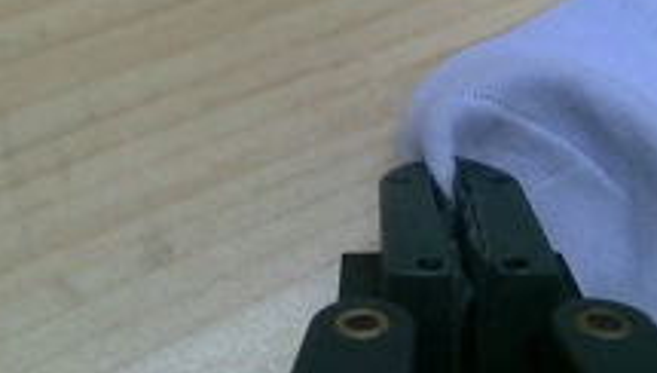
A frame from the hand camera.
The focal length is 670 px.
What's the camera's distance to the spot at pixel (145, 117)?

I'd say 13 centimeters.

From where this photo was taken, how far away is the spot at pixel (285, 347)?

Depth: 11 centimeters.

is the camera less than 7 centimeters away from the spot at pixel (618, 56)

no

